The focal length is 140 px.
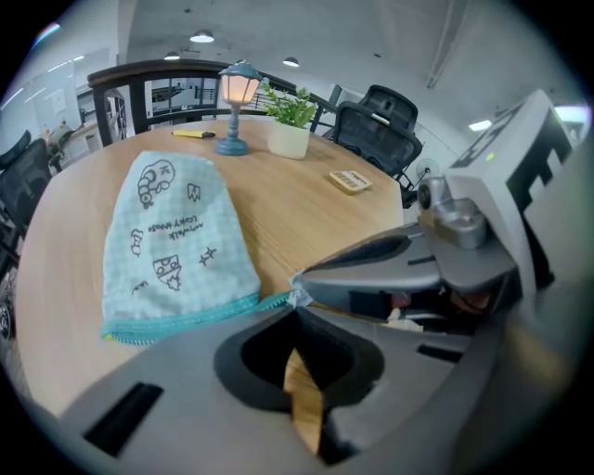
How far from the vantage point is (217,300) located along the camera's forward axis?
89 millimetres

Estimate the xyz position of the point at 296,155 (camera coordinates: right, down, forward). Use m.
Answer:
(0.002, -0.207, 0.323)

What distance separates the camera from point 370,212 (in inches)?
10.65

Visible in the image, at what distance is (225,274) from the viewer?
0.10 meters

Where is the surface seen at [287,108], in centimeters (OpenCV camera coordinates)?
(-2.0, -31.1, 26.5)

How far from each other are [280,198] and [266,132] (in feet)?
1.41

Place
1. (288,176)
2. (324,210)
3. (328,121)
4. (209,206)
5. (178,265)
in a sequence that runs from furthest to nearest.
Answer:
(328,121) → (288,176) → (324,210) → (209,206) → (178,265)

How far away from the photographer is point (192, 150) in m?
0.23

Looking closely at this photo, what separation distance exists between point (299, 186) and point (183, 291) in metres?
0.23

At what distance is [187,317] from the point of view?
0.07 m

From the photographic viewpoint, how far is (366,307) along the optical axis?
2.77 inches

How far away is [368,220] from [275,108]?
333 millimetres

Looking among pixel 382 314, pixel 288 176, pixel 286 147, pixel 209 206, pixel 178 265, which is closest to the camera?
pixel 382 314

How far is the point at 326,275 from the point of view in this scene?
97 mm

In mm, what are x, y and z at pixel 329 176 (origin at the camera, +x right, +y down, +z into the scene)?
(81, -148, 320)

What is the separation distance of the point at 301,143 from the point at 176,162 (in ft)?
0.96

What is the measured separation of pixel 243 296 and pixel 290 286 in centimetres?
4.4

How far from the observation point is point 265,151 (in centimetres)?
31.5

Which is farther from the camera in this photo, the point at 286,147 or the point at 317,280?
the point at 286,147

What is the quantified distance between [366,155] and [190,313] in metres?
0.97

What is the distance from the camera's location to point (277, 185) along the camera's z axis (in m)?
0.23

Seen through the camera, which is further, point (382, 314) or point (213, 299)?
point (213, 299)

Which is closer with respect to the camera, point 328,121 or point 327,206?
point 327,206
